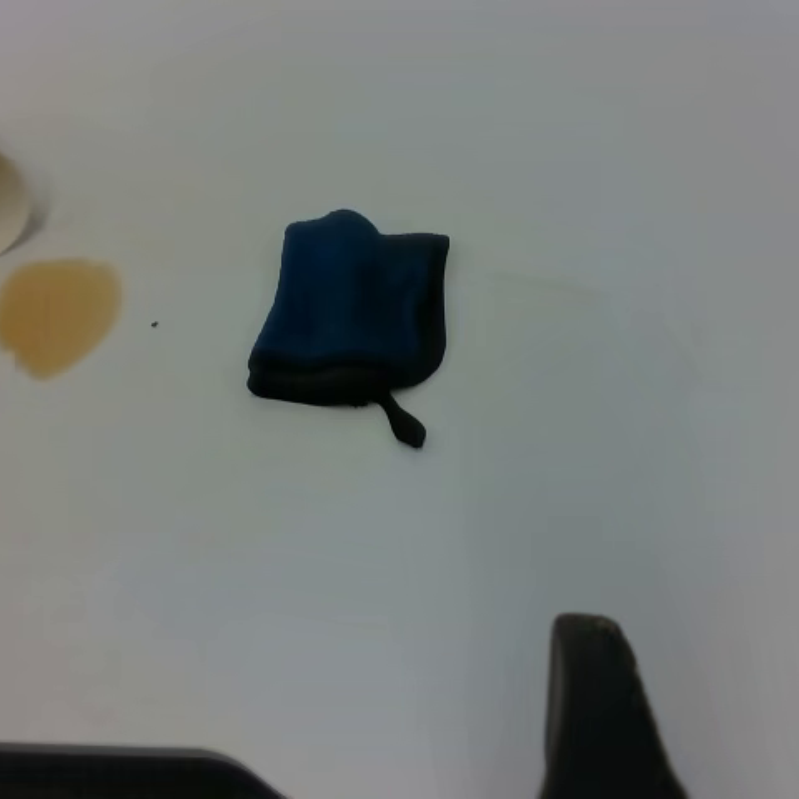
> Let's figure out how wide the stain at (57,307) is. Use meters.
That'd be about 0.076 m.
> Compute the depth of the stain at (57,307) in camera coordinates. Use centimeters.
60.9 cm from the camera.
